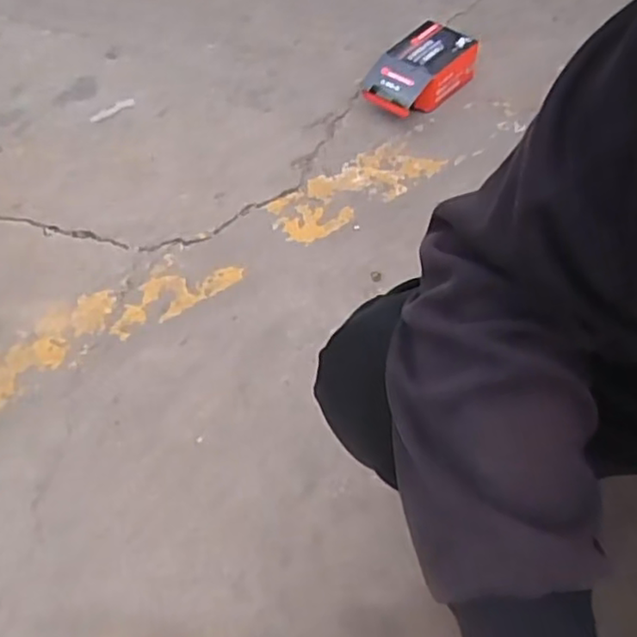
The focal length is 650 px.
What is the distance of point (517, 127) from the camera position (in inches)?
39.58

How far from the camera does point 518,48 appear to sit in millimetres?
1129

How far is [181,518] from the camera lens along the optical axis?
29.35 inches

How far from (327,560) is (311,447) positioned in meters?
0.126

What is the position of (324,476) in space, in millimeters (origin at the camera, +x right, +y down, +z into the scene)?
(7, 178, 757)

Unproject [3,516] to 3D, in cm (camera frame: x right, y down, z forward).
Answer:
(-35.4, 22.2, 76.6)

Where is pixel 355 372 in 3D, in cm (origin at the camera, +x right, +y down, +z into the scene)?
(2.4, 3.4, 42.8)

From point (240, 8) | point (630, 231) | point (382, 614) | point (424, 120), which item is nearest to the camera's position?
point (630, 231)

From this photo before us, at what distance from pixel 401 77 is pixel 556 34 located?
36.1cm

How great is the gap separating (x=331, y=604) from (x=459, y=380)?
1.533 ft

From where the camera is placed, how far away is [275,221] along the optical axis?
0.961m

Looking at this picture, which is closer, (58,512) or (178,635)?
(178,635)

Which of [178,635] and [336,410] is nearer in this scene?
[336,410]

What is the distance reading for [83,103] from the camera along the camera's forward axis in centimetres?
112.8

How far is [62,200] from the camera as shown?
1.014 meters

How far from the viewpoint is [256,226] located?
959 millimetres

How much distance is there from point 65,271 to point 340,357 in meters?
0.645

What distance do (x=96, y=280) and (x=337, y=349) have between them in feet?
1.985

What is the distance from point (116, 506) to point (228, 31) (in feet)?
2.894

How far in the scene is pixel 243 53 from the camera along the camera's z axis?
1.178 m

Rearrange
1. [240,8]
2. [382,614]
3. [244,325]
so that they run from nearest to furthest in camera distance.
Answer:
[382,614] → [244,325] → [240,8]

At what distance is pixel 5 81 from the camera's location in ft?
3.774
